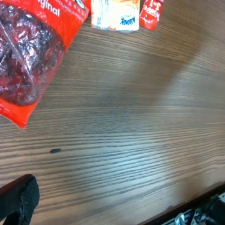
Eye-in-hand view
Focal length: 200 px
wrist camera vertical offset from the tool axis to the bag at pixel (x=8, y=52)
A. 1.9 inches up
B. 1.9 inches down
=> A
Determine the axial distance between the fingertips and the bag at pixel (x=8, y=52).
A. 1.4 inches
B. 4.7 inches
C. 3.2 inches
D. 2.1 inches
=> C
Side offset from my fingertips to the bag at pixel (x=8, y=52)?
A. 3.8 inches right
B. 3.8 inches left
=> B
